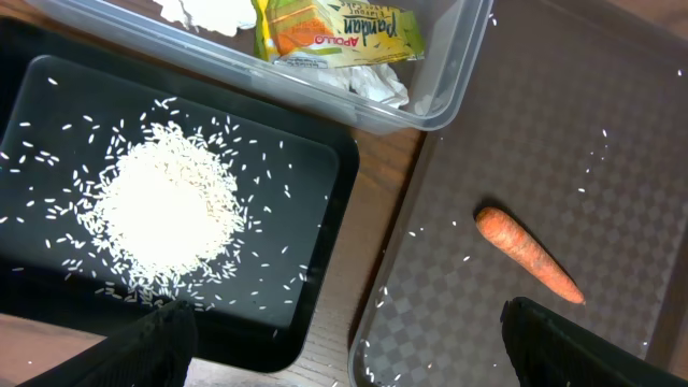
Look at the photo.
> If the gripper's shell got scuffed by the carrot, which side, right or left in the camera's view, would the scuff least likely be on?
Left.
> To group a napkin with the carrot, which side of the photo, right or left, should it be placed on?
Right.
